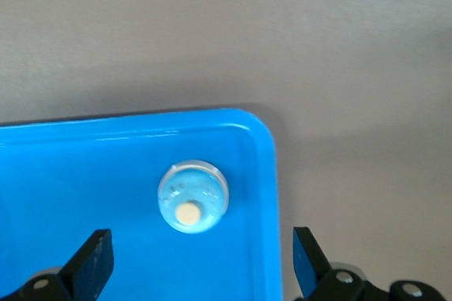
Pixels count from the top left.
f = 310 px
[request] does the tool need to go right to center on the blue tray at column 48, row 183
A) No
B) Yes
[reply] A
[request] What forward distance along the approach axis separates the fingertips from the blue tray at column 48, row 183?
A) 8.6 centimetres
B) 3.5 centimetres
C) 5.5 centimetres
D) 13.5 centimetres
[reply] D
